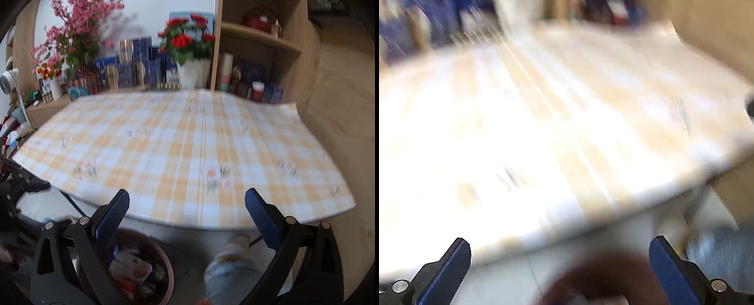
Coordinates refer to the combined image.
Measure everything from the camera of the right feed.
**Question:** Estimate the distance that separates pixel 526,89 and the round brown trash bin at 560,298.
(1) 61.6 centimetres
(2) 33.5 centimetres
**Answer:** 2

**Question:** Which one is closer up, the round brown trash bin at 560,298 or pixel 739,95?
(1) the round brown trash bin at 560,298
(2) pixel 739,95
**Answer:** 1

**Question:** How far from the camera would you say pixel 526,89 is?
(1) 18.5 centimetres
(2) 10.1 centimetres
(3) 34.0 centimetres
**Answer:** 3

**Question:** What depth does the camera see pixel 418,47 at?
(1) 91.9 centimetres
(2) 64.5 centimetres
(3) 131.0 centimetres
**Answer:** 2

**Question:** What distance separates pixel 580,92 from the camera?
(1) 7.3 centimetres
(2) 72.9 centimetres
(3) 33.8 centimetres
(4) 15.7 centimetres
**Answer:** 3

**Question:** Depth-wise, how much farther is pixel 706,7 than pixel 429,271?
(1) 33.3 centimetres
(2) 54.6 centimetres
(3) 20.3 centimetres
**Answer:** 2

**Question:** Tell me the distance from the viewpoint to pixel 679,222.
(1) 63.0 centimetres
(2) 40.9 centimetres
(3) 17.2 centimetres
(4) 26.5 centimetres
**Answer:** 1

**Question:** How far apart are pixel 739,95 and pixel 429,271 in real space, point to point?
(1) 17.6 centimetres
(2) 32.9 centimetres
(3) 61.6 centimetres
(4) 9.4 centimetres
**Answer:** 3

